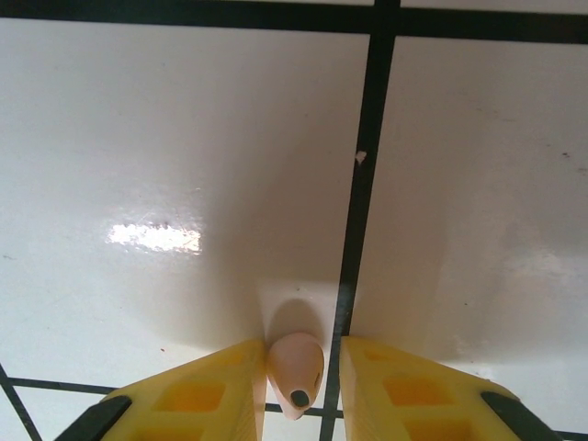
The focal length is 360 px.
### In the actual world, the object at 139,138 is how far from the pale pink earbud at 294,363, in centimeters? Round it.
I get 6 cm.

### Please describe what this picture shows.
The picture shows a yellow two-fingered gripper with a small pale pink object between its fingers, above a glossy white tiled surface with dark lines.

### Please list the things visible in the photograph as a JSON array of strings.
["yellow gripper fingers", "small pale pink object with a dark spot", "white glossy tiles", "dark lines between the tiles"]

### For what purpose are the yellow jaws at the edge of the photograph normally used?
They are normally used to grip and hold objects.

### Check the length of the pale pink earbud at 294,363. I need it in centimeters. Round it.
Approximately 2 cm.

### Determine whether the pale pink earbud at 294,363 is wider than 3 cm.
no

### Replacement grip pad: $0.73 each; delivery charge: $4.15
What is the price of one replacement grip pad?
One replacement grip pad costs $0.73.

